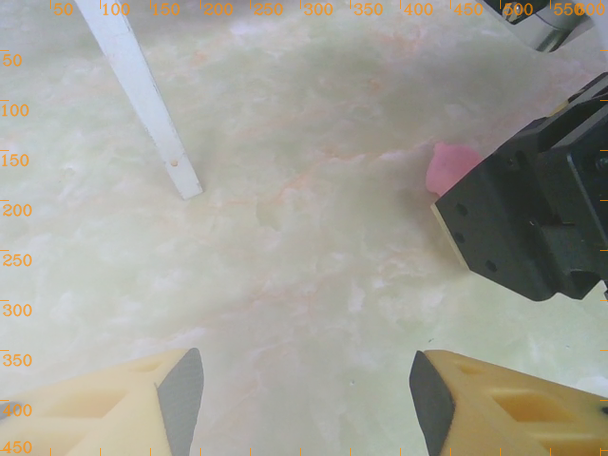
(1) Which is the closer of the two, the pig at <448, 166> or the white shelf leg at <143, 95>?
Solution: the white shelf leg
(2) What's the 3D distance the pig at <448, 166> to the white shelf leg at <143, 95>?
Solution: 15.1 centimetres
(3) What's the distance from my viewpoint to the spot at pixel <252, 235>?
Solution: 20.1 centimetres
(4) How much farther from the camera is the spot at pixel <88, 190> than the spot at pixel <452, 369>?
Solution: 13.2 centimetres
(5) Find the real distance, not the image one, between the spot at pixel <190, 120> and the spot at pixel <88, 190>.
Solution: 7.3 centimetres
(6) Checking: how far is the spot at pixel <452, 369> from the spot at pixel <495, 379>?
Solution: 0.8 centimetres
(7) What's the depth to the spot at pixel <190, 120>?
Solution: 23.4 centimetres
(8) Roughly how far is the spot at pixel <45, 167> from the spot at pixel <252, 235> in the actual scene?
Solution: 13.0 centimetres
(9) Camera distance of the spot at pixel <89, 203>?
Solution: 20.6 centimetres
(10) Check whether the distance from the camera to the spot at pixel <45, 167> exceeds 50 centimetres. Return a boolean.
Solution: false
